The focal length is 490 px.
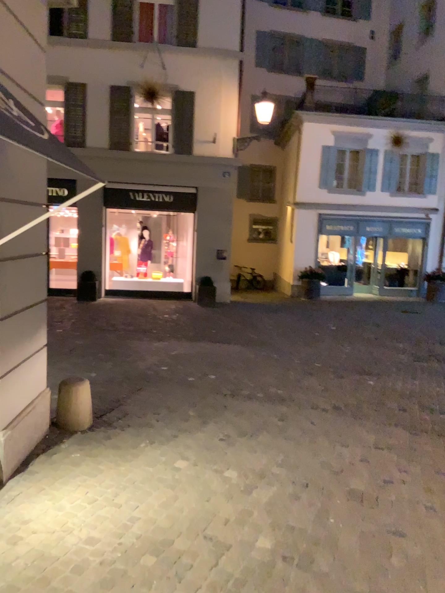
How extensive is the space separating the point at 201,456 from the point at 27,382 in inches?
58.8

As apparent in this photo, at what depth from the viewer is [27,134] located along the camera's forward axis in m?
2.12

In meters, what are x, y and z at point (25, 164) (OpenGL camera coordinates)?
(-1.47, 0.94, -3.69)

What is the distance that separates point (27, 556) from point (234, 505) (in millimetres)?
1283

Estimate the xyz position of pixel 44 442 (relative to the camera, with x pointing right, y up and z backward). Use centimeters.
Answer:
(-146, -126, -405)

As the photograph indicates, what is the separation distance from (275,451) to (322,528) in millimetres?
1126

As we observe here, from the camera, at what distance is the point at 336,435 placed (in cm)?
457

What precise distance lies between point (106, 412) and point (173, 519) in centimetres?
196

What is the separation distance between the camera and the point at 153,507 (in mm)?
3172

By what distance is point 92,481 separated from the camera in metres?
3.45

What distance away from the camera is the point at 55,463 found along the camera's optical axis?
12.2 feet

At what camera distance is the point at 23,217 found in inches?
146

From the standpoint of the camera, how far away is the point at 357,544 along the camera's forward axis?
9.52 feet

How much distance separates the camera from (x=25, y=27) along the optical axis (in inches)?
139

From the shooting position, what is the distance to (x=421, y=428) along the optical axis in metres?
4.84

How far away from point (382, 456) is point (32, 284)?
323 cm

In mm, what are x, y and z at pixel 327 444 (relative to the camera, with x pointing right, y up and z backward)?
(930, -1368, -4355)
